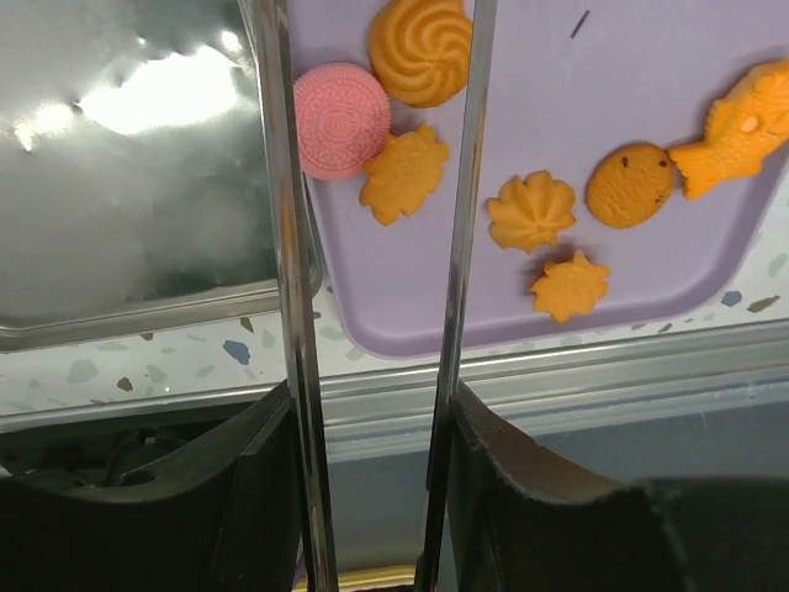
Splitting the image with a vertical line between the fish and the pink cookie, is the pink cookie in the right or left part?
left

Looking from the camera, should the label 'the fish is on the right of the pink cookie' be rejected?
no

